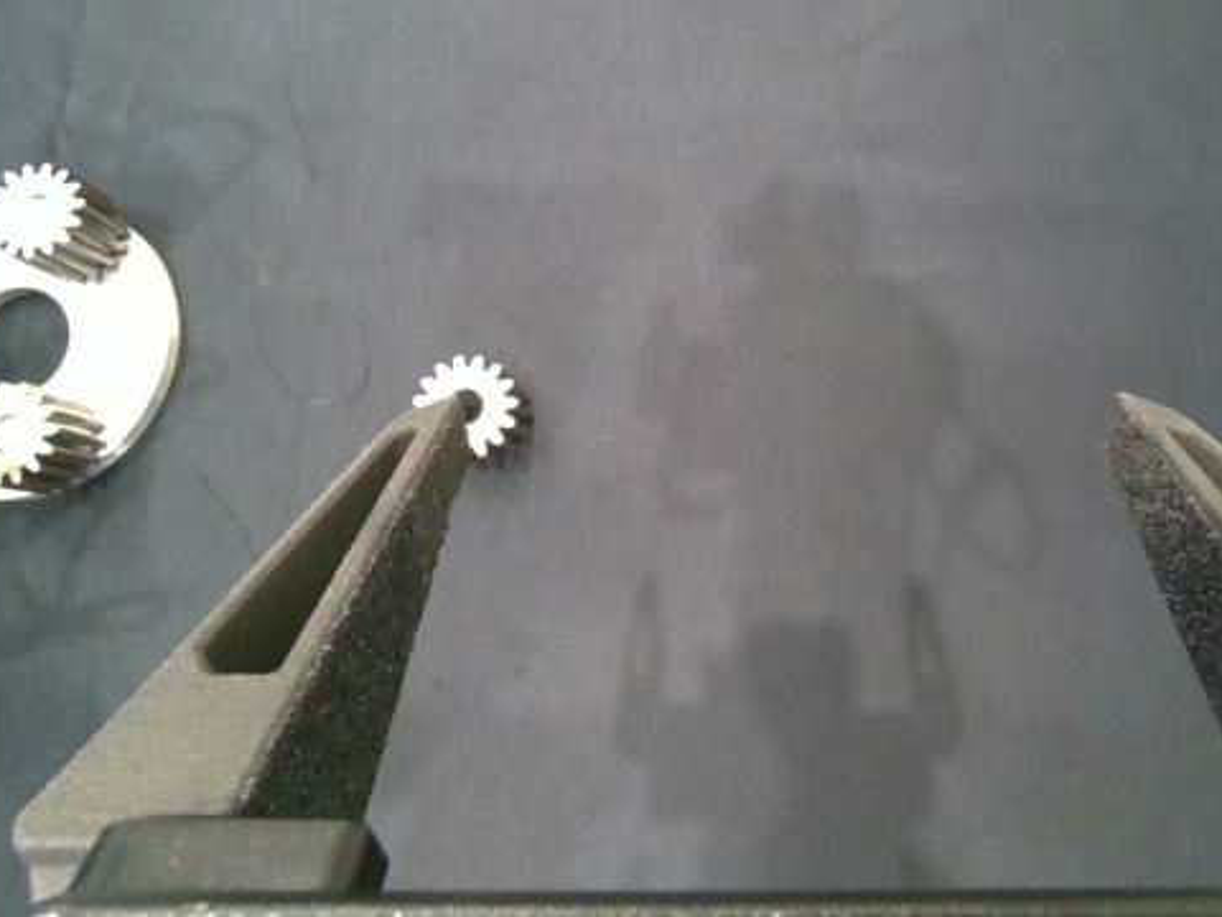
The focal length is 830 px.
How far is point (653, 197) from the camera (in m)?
0.364
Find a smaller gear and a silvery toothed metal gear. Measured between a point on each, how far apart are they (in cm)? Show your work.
Smaller gear: at (502, 424), depth: about 32.4 cm
Silvery toothed metal gear: at (62, 227), depth: about 33.9 cm
Difference across the image: about 20.3 cm
Depth difference = 33.9 - 32.4 = 1.5 cm
Straight-line distance = sqrt(difference across the image^2 + depth difference^2) = sqrt(20.3^2 + 1.5^2) = 20.4 cm
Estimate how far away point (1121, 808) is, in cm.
31.2
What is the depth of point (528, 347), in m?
0.355
